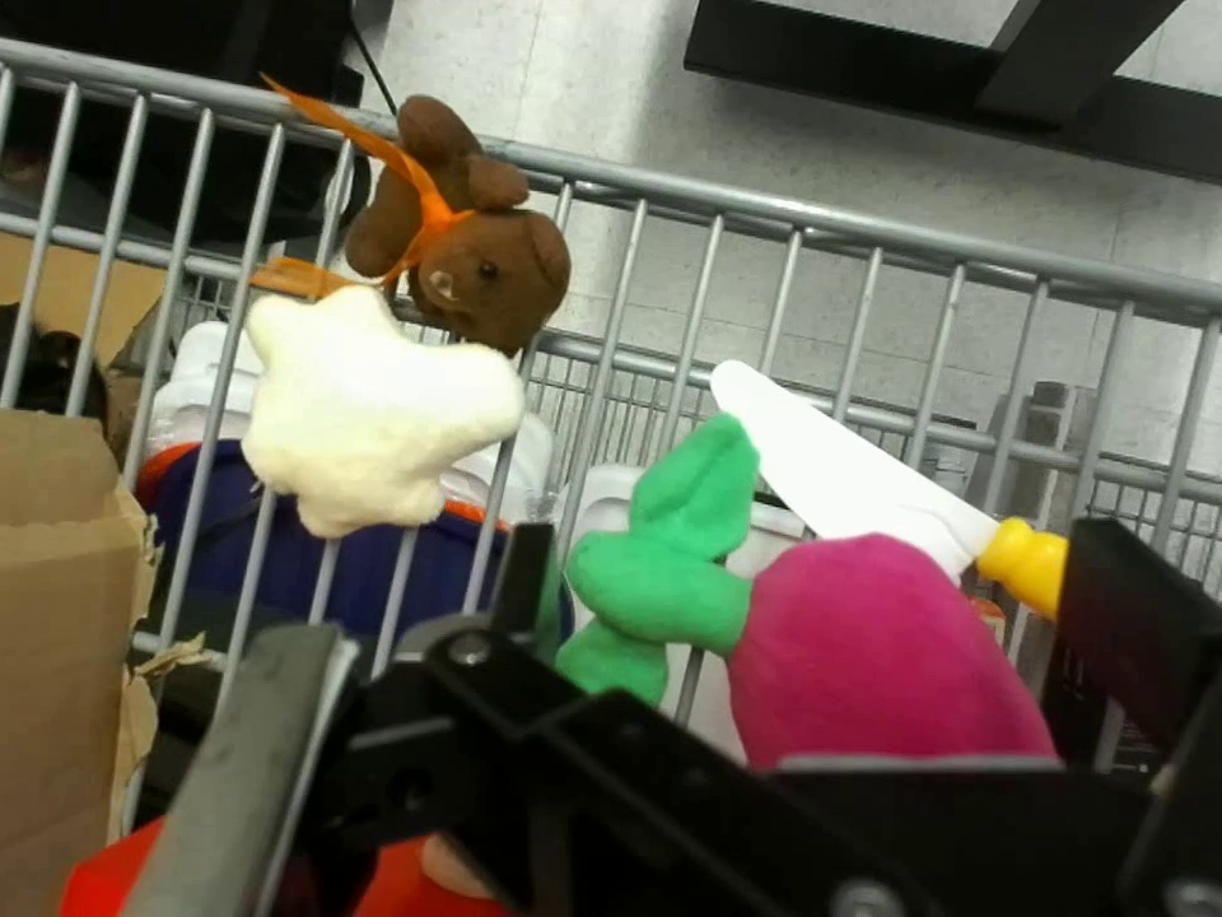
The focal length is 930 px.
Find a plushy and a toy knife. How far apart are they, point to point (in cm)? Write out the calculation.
Plushy: at (379, 405), depth ≈ 21.7 cm
Toy knife: at (844, 485), depth ≈ 22.6 cm
Difference across the image ≈ 11.1 cm
Depth difference = 22.6 - 21.7 = 0.9 cm
Total distance = √(difference across the image² + depth difference²) = √(11.1² + 0.9²) = 11.1 cm
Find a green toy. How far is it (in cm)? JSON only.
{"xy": [652, 581], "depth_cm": 21.7}
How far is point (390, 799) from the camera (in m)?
0.109
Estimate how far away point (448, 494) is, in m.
0.670
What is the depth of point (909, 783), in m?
0.099
